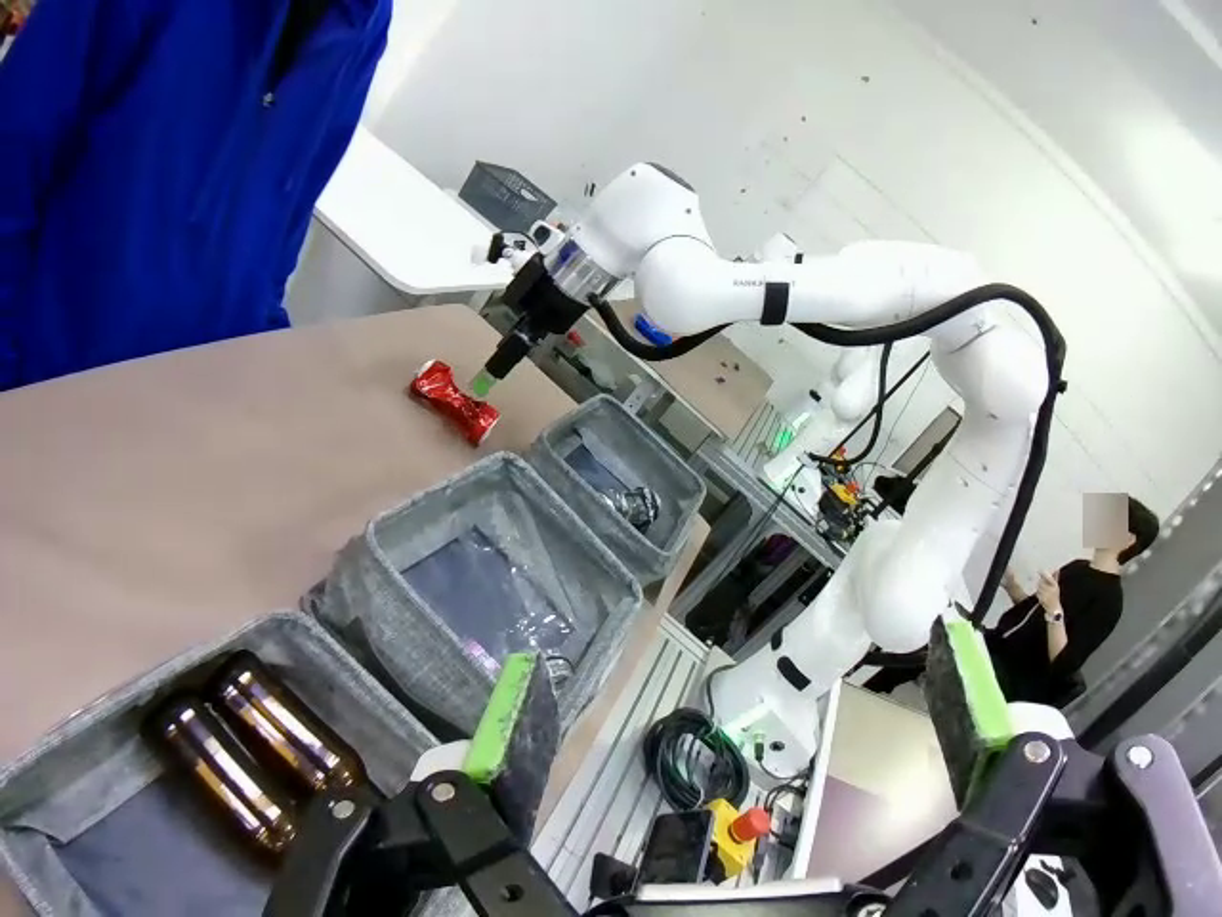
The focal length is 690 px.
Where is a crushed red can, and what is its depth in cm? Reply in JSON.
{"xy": [472, 415], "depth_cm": 87.2}
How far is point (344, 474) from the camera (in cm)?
68.3
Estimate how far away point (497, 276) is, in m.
1.466
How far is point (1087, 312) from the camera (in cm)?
256.8
